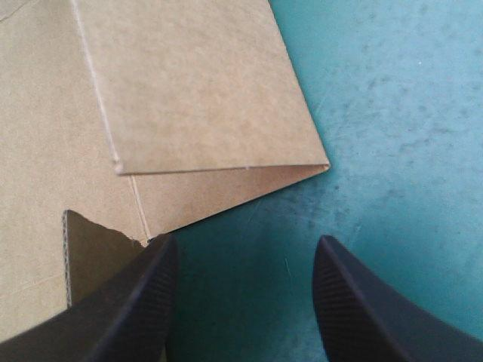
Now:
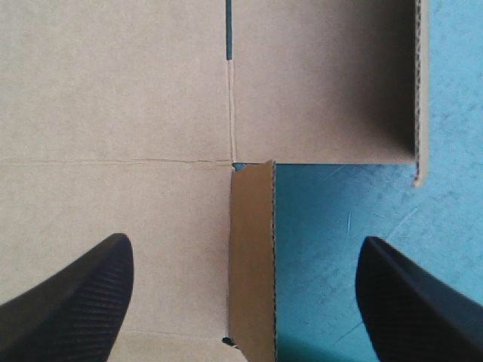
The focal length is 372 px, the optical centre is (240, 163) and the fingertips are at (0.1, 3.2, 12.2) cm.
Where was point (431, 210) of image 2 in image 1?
[377, 223]
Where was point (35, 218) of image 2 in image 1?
out of view
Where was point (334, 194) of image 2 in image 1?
[262, 240]
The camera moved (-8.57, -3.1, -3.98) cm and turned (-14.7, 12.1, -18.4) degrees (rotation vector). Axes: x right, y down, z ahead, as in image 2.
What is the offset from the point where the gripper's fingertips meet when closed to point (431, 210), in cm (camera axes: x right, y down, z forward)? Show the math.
Match in image 1: (377, 223)
Lens distortion: small
With the camera's turn undone = (377, 223) rotated by (14.7, -12.1, 18.4) degrees = (283, 153)
Parallax in x = 283 - 431 = -148 px
Pixels from centre = 283 - 240 = 43 px
Depth = (focal length × move right - pixels from centre × move ahead) / parallax = (372 × (-8.57) - 43 × (-3.98)) / (-148) = (-3188.04 - (-171.14)) / (-148) = -3016.9 / (-148) = 20.4 cm
Right of the camera = (x - centre x) × depth / focal length = (431 - 240) × 20.4 / 372 = 10.5 cm
Down from the camera = (y - centre y) × depth / focal length = (210 - 163) × 20.4 / 372 = 2.6 cm
From the fingertips = (right, down, depth) - fingertips = (10.5, 2.6, 20.4) - (0.1, 3.2, 12.2) = (10.4, -0.6, 8.2) cm
Between the fingers? no
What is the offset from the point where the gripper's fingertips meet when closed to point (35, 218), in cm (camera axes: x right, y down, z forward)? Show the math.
Match in image 1: out of view, so can't triangulate
Estimated depth ≈ 24.4 cm
Right of the camera = (x - centre x) × depth / focal length = (35 - 240) × 24.4 / 372 = -13.4 cm
Down from the camera = (y - centre y) × depth / focal length = (218 - 163) × 24.4 / 372 = 3.6 cm
From the fingertips = (right, down, depth) - fingertips = (-13.4, 3.6, 24.4) - (0.1, 3.2, 12.2) = (-13.5, 0.4, 12.2) cm
Between the fingers? no
